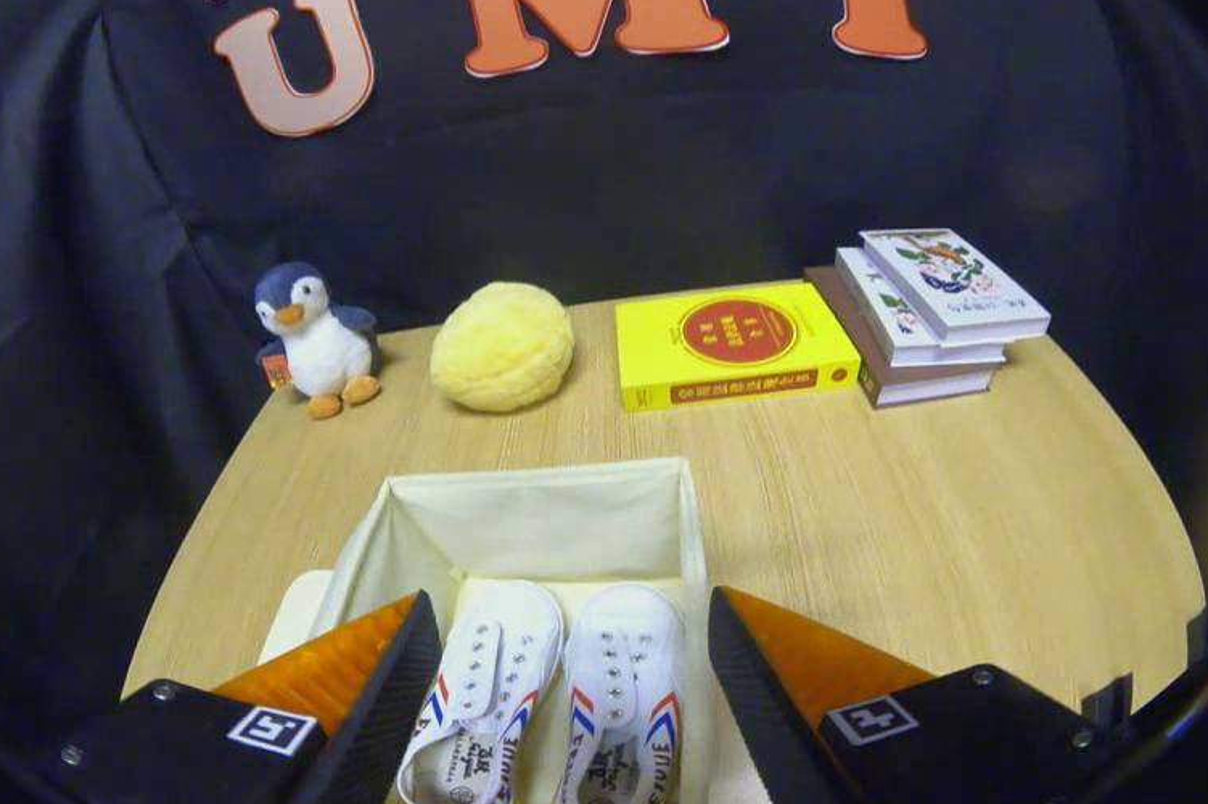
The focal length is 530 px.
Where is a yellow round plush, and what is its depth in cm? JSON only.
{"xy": [501, 348], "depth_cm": 53.5}
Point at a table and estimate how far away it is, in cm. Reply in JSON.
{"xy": [938, 529], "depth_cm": 35.2}
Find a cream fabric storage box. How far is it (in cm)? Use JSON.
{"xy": [531, 515], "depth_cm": 31.9}
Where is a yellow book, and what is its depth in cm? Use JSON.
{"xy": [734, 348], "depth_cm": 55.3}
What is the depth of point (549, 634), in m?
0.32
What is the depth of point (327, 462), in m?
0.58
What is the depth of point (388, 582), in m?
0.31
